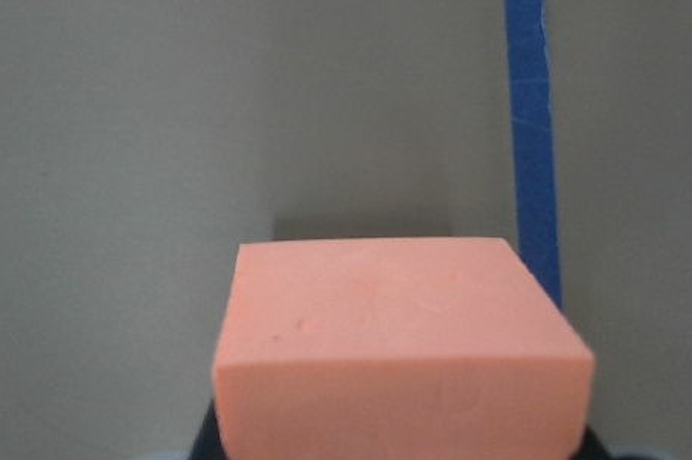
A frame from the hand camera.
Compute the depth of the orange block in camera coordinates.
113 mm.
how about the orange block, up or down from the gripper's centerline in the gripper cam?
Up.
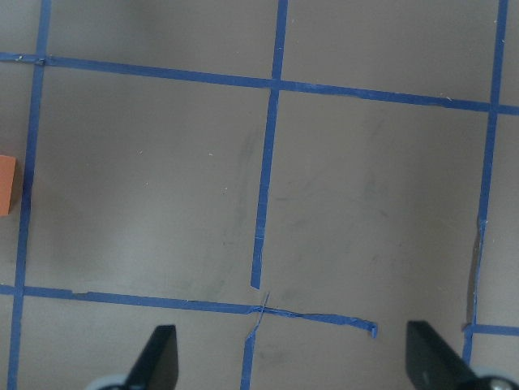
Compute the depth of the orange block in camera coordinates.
376 mm.
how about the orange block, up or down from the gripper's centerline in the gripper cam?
Up.
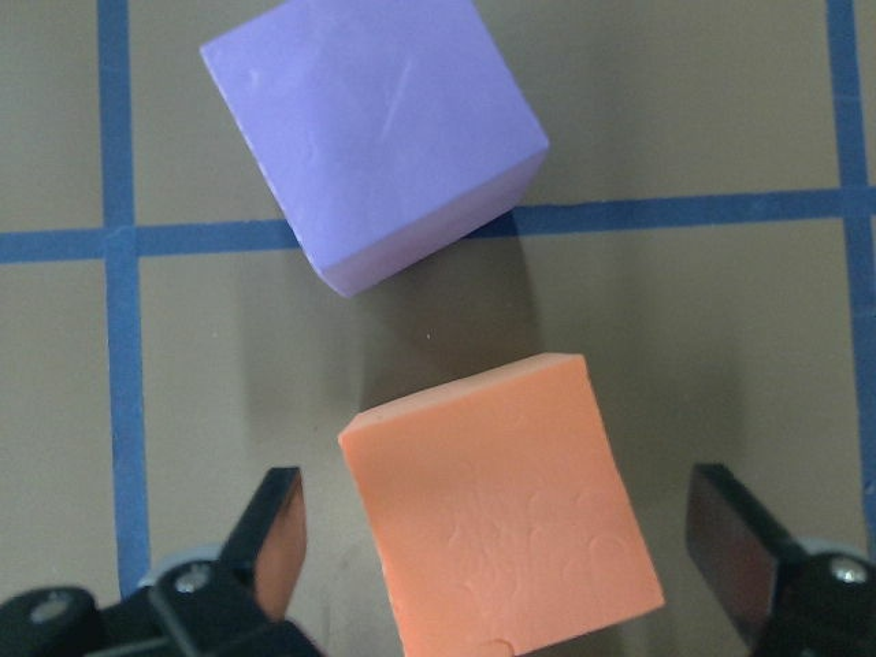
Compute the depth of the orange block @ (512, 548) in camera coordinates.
145 mm.
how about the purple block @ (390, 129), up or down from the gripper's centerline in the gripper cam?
Up.
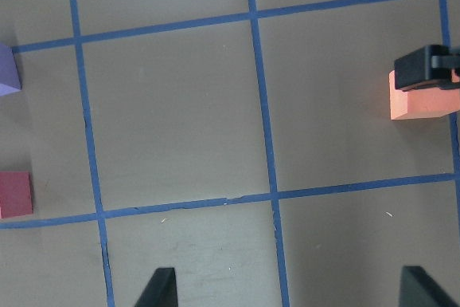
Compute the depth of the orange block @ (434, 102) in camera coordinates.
423 mm.
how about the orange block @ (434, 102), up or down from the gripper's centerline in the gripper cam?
Up.
